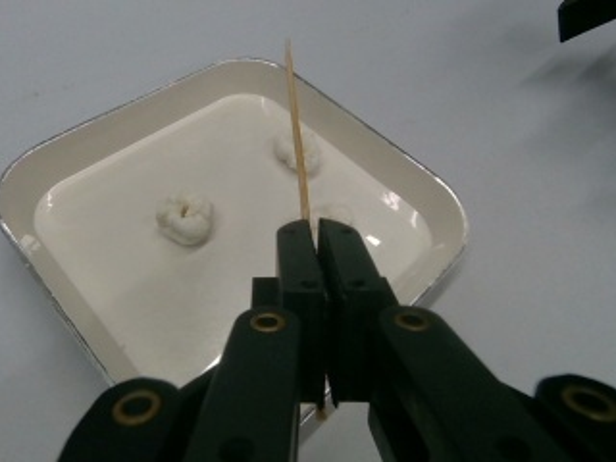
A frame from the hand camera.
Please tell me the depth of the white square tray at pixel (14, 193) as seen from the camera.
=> 155mm.
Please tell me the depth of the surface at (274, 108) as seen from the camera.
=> 222mm.
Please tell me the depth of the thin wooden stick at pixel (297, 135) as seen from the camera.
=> 203mm.
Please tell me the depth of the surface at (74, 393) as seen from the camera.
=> 133mm.
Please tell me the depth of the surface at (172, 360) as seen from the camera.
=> 142mm.
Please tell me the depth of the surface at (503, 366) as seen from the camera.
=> 164mm.
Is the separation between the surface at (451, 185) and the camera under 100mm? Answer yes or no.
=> No.
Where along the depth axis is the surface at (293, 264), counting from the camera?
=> 86mm from the camera.
